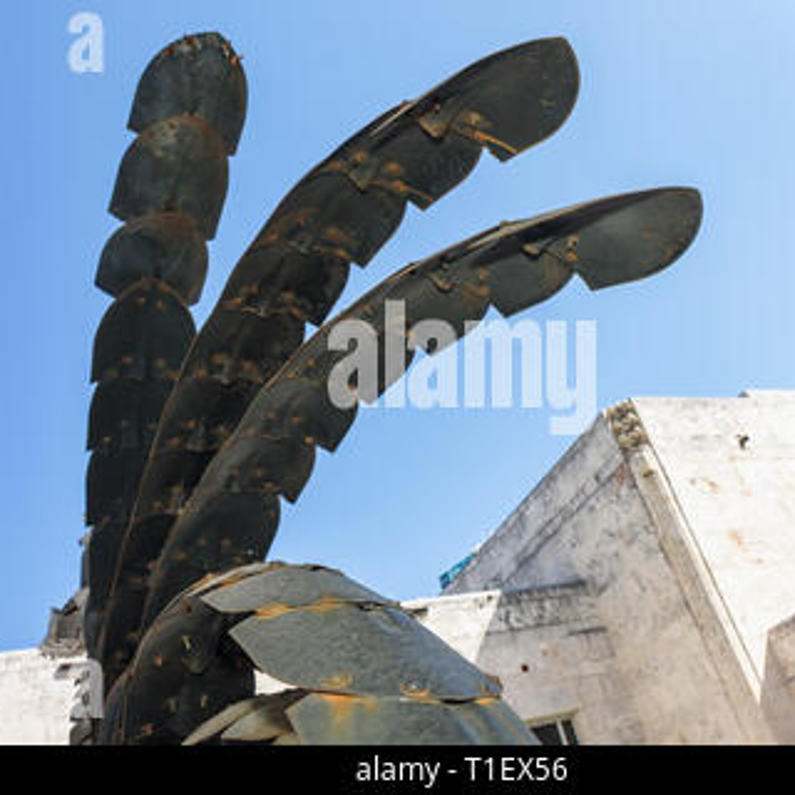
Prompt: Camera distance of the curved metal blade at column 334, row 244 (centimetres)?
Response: 296 cm.

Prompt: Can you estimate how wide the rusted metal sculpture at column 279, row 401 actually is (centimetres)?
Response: 251 cm.

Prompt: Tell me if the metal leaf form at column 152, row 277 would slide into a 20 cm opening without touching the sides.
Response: Nope.

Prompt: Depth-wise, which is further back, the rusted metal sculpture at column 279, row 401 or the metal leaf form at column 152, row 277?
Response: The metal leaf form.

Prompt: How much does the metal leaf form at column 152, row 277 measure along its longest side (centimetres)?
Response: 240 cm.

